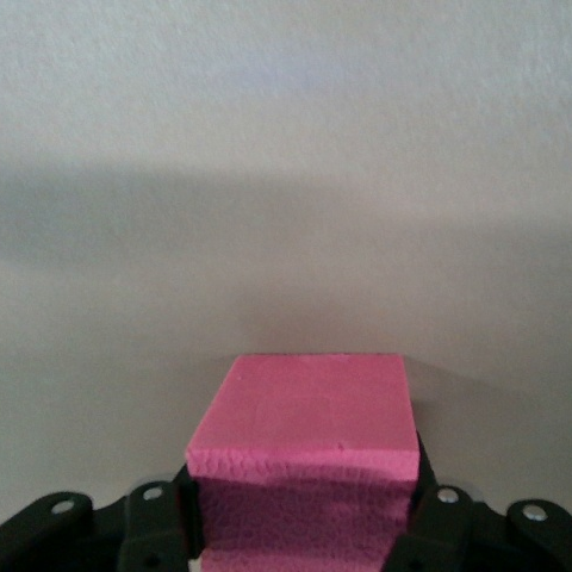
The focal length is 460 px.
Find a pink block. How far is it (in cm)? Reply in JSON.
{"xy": [304, 449], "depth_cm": 11.5}
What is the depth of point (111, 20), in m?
0.14
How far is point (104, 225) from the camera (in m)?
0.16
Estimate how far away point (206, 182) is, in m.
0.15
